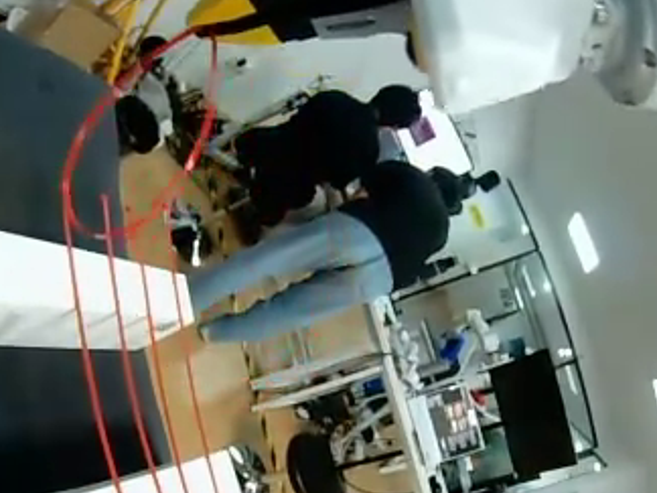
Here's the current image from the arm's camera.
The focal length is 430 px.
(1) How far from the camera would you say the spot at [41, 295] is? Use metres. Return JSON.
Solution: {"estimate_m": 0.30}
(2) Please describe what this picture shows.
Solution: The picture, which appears turned on its side, shows people in dark tops in a room with tables, equipment and a lit screen, with drawn lines overlaid on one side.
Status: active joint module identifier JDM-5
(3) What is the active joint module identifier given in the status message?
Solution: The active joint module identifier is JDM-5.
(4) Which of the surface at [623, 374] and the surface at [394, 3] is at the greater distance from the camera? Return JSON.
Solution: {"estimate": "surface at [623, 374]"}
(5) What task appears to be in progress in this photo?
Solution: No clear task is visible
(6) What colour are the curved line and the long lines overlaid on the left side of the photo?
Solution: Red
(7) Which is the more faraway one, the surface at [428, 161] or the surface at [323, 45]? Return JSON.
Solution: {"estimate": "surface at [323, 45]"}
